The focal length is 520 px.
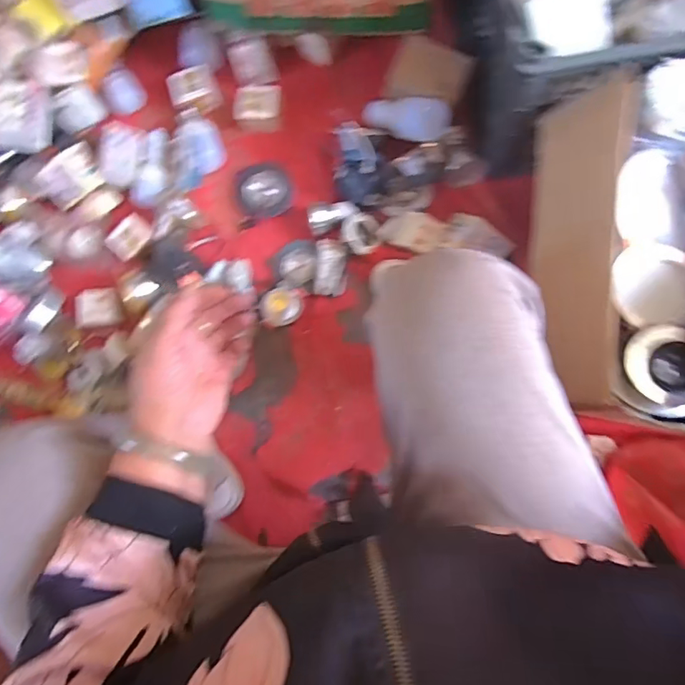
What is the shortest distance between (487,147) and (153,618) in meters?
0.732

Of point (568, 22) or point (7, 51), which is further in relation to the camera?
point (7, 51)

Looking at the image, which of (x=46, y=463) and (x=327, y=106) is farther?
(x=327, y=106)

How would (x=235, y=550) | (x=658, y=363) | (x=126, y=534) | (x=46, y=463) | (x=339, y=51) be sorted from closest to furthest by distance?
(x=126, y=534) < (x=46, y=463) < (x=235, y=550) < (x=658, y=363) < (x=339, y=51)

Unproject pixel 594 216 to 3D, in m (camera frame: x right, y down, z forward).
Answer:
(0.274, -0.137, 0.560)

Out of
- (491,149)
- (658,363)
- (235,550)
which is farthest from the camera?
(491,149)

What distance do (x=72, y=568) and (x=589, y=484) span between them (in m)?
0.347

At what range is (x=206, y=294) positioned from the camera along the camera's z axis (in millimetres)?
411

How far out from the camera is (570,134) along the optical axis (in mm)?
614

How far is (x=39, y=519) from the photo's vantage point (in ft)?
1.226

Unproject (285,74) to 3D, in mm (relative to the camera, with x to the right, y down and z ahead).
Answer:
(-95, -451, 873)

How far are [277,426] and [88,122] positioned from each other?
60.8 cm

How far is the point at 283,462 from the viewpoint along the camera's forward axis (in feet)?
2.687

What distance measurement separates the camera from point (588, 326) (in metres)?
0.534

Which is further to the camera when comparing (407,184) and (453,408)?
(407,184)

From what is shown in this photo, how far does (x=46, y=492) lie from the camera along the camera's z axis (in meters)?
0.378

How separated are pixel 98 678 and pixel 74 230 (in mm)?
749

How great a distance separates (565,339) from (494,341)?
25.9cm

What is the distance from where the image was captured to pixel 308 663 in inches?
9.04

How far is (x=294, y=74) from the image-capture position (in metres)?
0.878

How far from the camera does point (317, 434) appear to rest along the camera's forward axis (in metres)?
0.818

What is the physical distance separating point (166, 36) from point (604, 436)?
0.962 m

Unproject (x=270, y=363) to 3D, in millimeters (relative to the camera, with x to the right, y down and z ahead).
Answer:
(-115, 33, 834)
